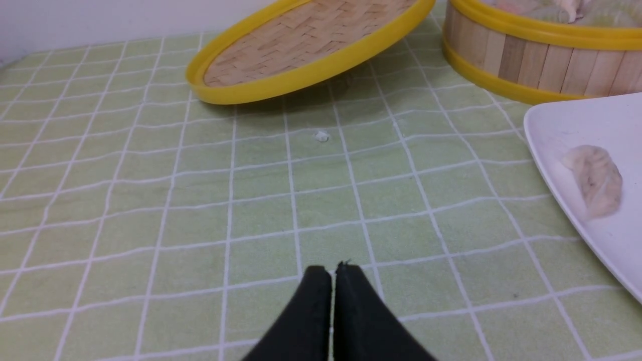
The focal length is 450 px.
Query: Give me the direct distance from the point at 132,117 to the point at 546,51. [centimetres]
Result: around 37.8 cm
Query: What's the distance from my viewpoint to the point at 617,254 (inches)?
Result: around 10.7 in
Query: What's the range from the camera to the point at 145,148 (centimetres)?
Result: around 40.4 cm
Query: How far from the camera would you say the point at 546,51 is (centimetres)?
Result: around 36.9 cm
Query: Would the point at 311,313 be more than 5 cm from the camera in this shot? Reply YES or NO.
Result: YES
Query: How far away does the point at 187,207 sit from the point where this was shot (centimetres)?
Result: around 34.3 cm
